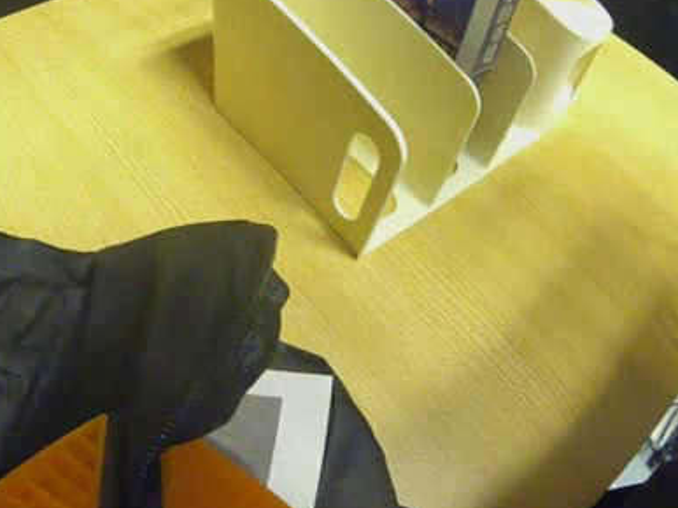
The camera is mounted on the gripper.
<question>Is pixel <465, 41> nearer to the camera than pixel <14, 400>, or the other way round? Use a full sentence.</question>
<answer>Pixel <14, 400> and pixel <465, 41> differ in depth, and the closer of them is pixel <14, 400>.</answer>
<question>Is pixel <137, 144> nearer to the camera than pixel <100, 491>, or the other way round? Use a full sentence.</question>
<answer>Pixel <100, 491> and pixel <137, 144> differ in depth, and the closer of them is pixel <100, 491>.</answer>
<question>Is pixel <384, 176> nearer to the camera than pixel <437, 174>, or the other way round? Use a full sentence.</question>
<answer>Pixel <437, 174> and pixel <384, 176> differ in depth, and the closer of them is pixel <384, 176>.</answer>
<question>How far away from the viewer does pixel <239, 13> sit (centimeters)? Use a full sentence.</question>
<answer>Measured from the camera, pixel <239, 13> is 38.4 cm away.</answer>
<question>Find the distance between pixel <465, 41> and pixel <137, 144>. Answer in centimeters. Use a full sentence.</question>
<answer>The 3D distance between pixel <465, 41> and pixel <137, 144> comes to 29.6 cm.</answer>
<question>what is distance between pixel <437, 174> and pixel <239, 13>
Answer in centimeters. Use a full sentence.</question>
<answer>Measured point to point, pixel <437, 174> and pixel <239, 13> are 21.4 cm apart.</answer>
